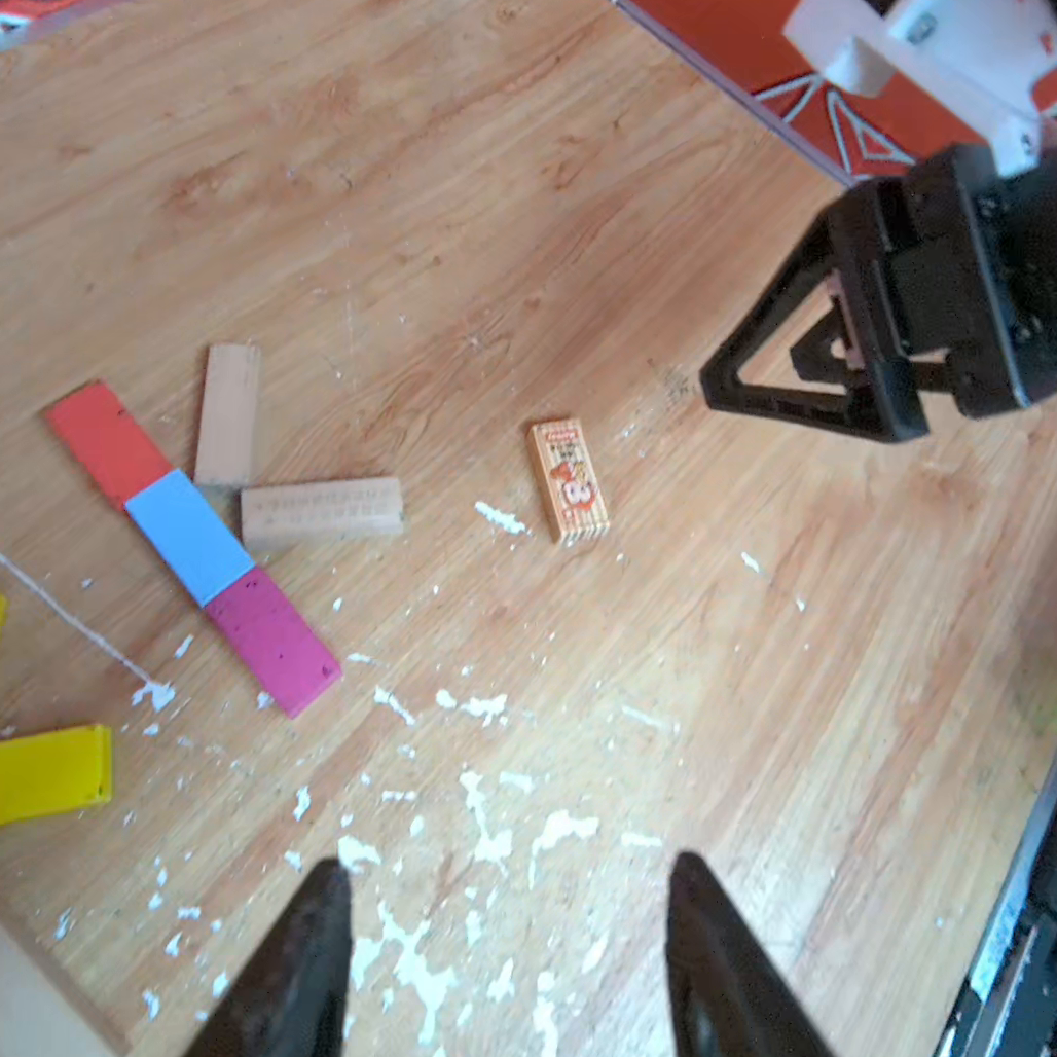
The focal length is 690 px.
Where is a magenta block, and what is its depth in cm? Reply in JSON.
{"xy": [254, 615], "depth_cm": 30.6}
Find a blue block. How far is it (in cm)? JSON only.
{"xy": [172, 512], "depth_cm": 31.9}
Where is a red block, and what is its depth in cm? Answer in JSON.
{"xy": [103, 435], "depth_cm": 32.9}
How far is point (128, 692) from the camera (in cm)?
29.9
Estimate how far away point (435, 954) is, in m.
0.281
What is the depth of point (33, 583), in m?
0.309
